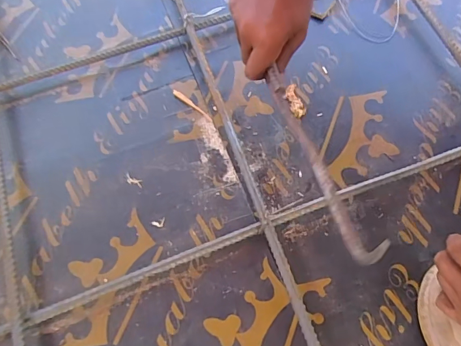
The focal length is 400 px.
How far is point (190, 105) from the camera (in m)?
0.56
